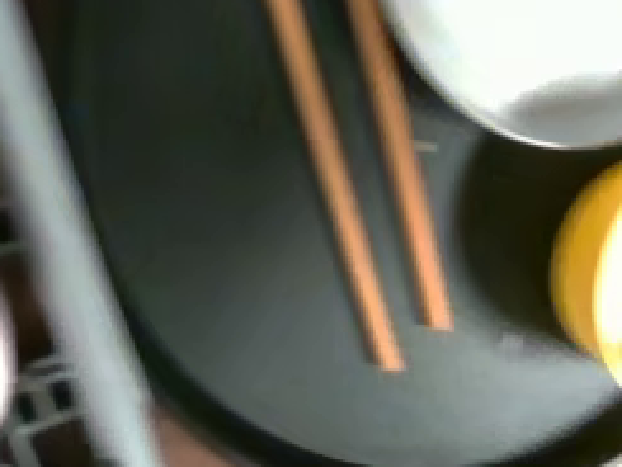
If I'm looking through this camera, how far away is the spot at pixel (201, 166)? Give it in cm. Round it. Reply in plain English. It's about 32 centimeters away.
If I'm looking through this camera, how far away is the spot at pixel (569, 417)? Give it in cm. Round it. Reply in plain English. It's about 40 centimeters away.
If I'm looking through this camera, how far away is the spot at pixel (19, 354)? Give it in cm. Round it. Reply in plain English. It's about 30 centimeters away.
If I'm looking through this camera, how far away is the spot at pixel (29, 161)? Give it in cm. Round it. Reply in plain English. It's about 20 centimeters away.
